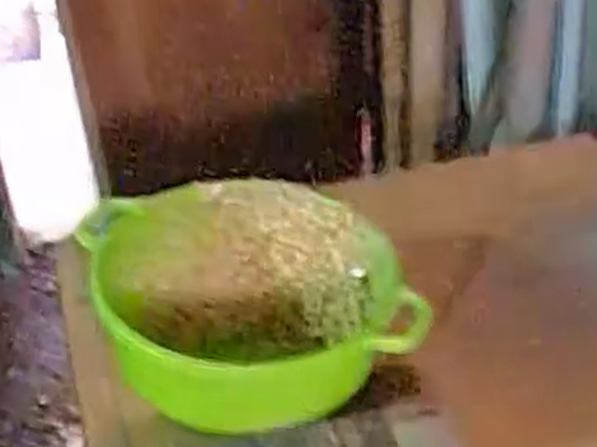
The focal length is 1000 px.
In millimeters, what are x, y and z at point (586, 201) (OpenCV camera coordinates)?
(250, -19, 862)

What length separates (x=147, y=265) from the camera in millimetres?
765

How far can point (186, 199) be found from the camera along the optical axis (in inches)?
29.86

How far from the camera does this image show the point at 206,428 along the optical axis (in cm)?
66.2

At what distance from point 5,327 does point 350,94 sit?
1.391 meters

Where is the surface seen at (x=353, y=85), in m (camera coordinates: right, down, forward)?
(0.050, -0.123, 0.893)

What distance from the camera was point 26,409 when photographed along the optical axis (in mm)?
1983

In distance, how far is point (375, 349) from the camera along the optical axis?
0.630m

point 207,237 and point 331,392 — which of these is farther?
point 207,237

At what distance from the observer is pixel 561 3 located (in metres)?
1.203

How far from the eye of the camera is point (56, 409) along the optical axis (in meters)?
1.945

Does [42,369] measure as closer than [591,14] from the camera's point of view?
No

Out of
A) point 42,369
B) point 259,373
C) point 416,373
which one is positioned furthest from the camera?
point 42,369

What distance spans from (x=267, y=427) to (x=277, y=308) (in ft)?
0.431

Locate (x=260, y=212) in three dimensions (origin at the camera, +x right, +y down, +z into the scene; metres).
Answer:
(-0.029, -0.009, 0.762)

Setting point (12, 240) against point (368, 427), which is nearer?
point (368, 427)

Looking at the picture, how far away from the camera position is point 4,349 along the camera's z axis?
2082mm

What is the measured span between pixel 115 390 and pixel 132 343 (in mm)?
78

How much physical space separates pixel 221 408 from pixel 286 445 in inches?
1.92

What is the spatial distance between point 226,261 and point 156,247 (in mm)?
55

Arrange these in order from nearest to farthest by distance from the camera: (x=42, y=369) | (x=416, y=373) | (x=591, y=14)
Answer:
(x=416, y=373) < (x=591, y=14) < (x=42, y=369)

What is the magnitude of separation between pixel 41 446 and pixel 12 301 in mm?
402

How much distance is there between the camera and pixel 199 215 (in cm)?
76.3
